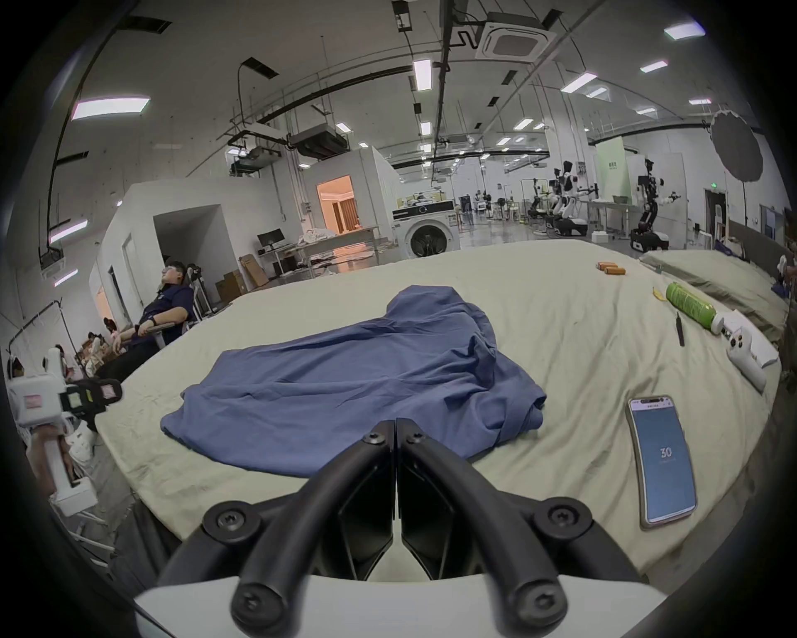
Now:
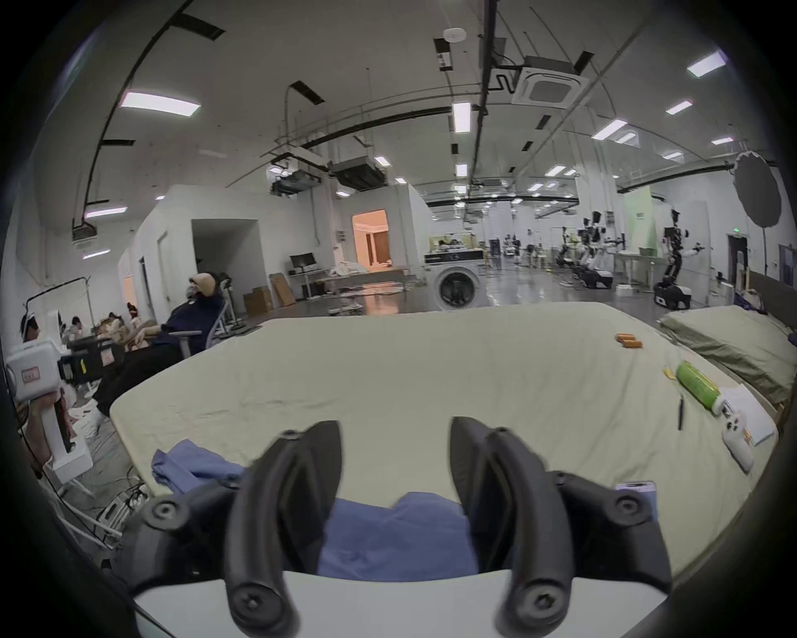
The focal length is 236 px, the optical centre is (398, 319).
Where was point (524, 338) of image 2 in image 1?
[501, 271]
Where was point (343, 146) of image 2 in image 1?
[301, 116]
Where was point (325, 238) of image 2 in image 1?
[291, 212]
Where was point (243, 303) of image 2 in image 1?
[217, 292]
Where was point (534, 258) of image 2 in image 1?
[506, 212]
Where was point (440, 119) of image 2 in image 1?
[400, 78]
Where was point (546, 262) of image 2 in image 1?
[519, 214]
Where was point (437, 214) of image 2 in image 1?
[404, 176]
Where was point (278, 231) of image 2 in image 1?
[243, 213]
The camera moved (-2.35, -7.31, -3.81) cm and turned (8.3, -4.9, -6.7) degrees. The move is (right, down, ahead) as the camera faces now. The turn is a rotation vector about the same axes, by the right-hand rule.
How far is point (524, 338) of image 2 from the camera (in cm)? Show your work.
Same point in image 1: (501, 271)
Lens distortion: too large to triangulate
Depth ~ 71.4 cm
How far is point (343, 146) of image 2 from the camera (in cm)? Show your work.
Same point in image 1: (301, 116)
Lens distortion: too large to triangulate
Depth ~ 674.4 cm
